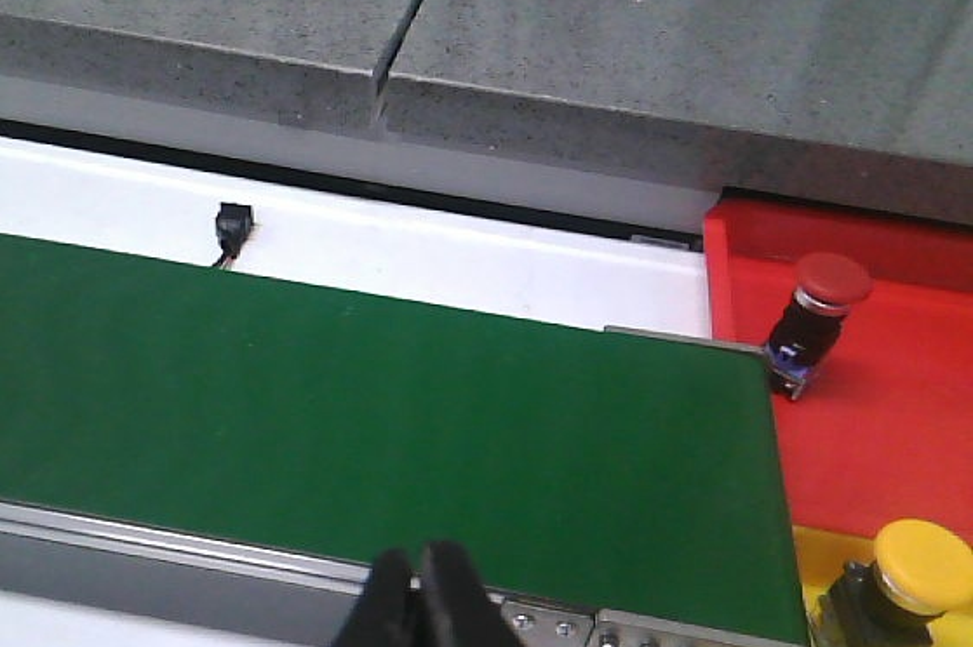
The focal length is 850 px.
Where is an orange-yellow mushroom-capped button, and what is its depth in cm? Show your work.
Position in the image: (925, 559)
Edge pixels: (924, 520), (924, 611)
Span in the image = 611 - 520 = 91 px
Real span ≈ 3.5 cm
Depth = focal length * real span / span in the image = 850 * 3.5 / 91 = 32.7 cm
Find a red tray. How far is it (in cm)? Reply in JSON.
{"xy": [878, 435], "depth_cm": 46.5}
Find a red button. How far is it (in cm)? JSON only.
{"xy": [831, 279], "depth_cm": 43.3}
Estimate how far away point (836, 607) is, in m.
0.359
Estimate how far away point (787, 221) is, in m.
0.539
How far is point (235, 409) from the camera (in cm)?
36.0
